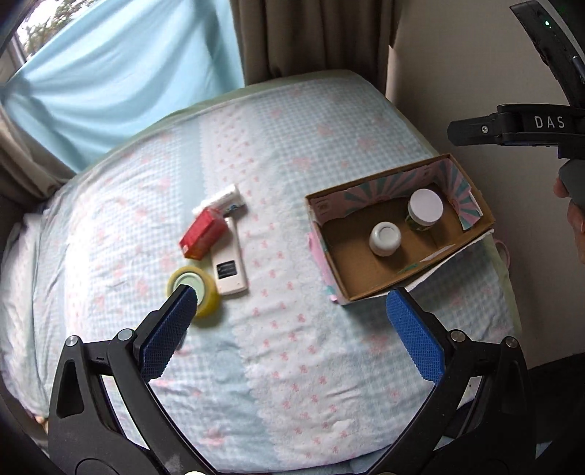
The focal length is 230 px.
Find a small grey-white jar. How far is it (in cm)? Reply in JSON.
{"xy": [385, 239], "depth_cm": 35.4}
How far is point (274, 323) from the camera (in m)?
0.362
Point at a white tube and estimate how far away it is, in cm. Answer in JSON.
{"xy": [219, 199], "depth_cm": 43.0}
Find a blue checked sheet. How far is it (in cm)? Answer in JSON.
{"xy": [292, 145], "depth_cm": 52.2}
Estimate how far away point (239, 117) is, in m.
0.593
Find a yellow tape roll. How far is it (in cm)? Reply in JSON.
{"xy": [209, 295], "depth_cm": 36.0}
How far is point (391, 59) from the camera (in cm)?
65.8
